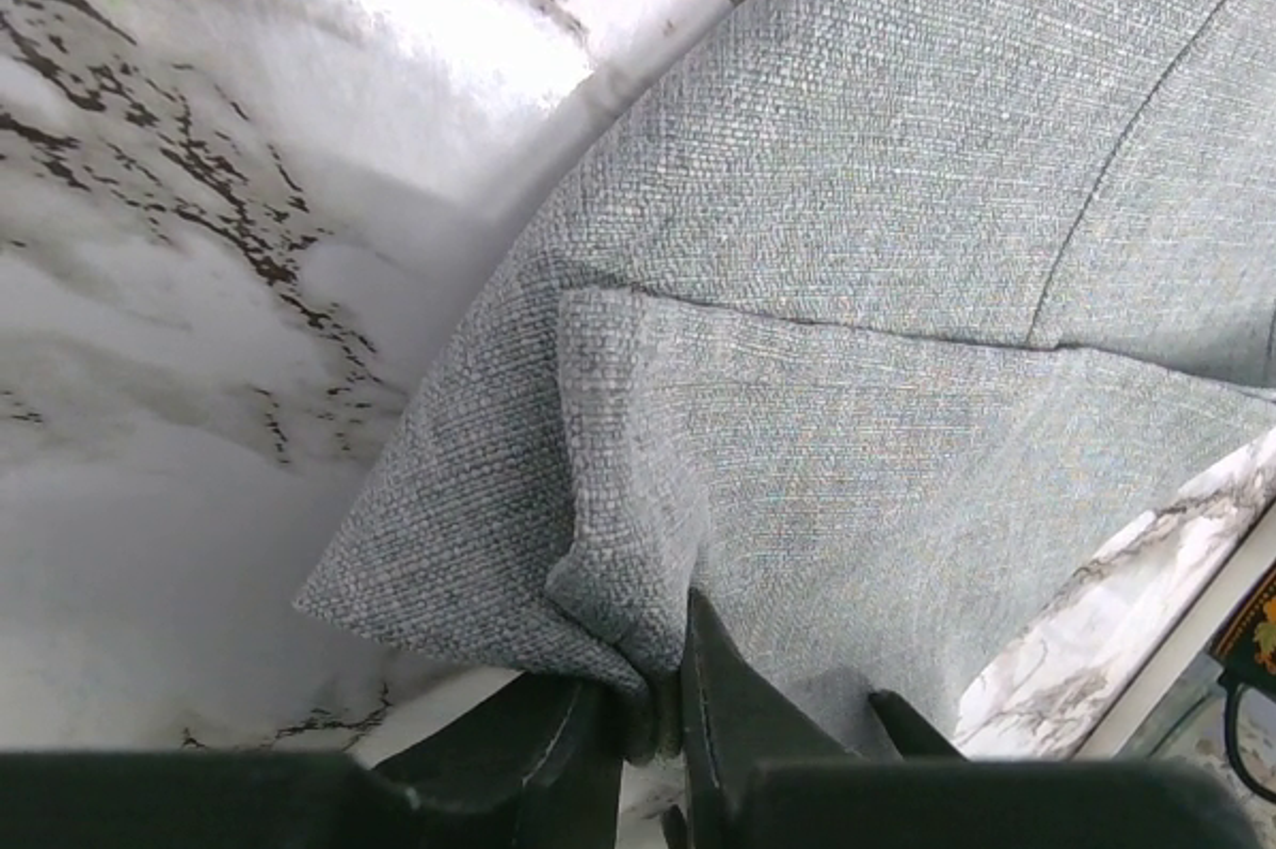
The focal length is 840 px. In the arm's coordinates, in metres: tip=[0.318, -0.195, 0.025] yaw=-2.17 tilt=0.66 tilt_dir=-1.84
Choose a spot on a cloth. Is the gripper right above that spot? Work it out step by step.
Cloth: at (931, 271)
Spot straight below the gripper: (625, 584)
Error right in the image ≈ 0.071 m
Error up in the image ≈ 0.044 m
Image right, in the arm's axes = (cos(yaw), sin(yaw)) = (cos(-2.17), sin(-2.17)) = (-0.564, -0.826)
Image up, in the arm's axes = (-sin(yaw), cos(yaw)) = (0.826, -0.564)
Move = error right × image right + error up × image up = 0.071 × (-0.564, -0.826) + 0.044 × (0.826, -0.564) = (-0.004, -0.083) m
Goal = tip + move = (0.318, -0.195) + (-0.004, -0.083) = (0.314, -0.278) m
Length of the move = √((-0.004)² + (-0.083)²) = 0.083 m
Lined up (within 0.02 m)? 0.083 ≥ 0.02, so no
